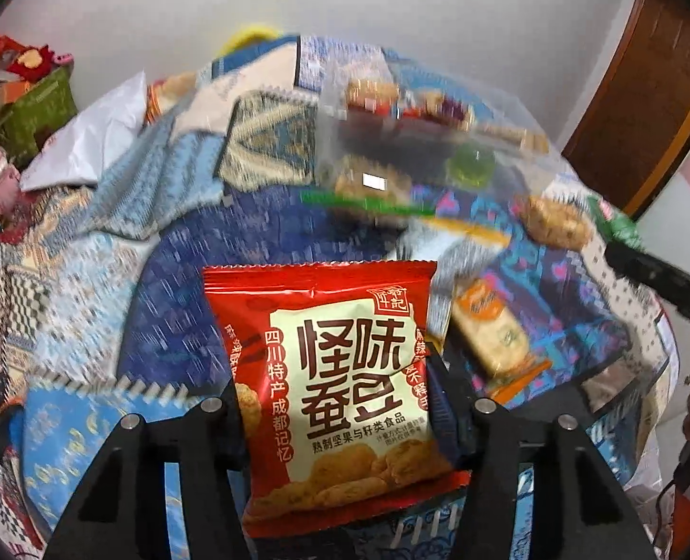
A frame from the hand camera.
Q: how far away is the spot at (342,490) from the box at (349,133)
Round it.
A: 23 centimetres
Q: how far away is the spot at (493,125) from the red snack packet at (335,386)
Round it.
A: 31 centimetres
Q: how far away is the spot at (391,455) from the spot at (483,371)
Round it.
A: 9 centimetres
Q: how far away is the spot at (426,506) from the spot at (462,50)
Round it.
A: 170 centimetres
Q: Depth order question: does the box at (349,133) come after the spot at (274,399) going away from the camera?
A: Yep
